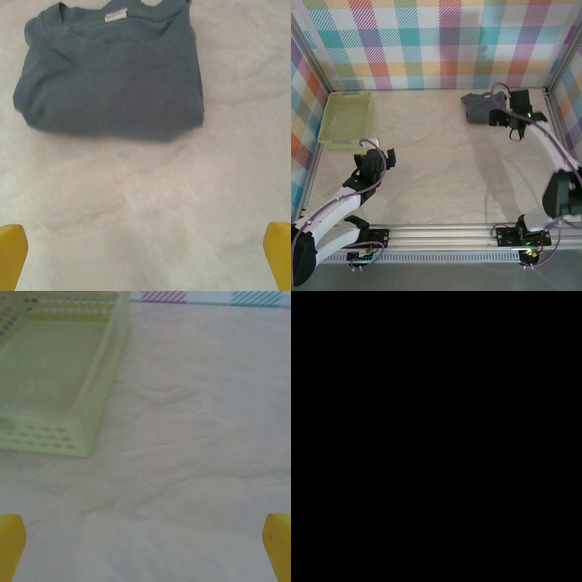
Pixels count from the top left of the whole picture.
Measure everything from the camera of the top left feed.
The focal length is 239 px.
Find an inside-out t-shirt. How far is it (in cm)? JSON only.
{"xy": [110, 79], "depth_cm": 25.3}
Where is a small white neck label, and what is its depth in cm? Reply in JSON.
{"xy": [114, 15], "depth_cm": 27.4}
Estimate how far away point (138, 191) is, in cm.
27.5
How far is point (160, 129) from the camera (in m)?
0.264
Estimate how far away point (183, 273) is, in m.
0.250
